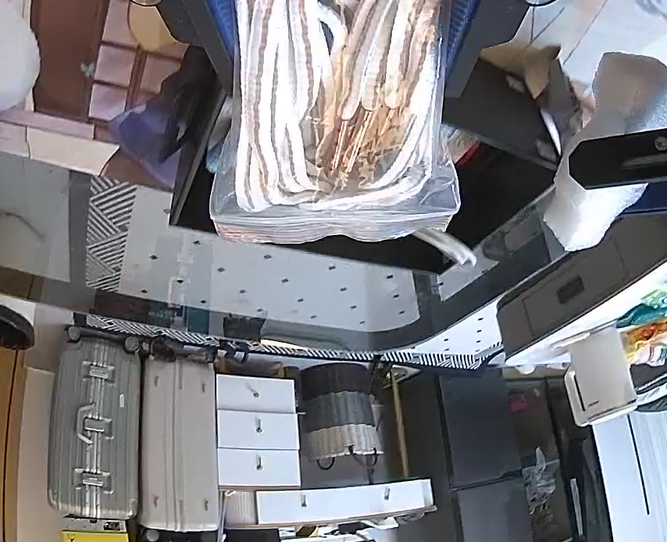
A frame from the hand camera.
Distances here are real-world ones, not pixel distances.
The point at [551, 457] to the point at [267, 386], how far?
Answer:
1.80 m
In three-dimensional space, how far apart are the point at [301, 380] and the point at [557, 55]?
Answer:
2.11 m
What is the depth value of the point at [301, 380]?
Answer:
2.23 m
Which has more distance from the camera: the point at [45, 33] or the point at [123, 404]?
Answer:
The point at [123, 404]
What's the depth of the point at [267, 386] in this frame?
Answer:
2.00 m
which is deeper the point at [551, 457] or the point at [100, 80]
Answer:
The point at [551, 457]
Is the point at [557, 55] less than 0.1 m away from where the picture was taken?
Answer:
No
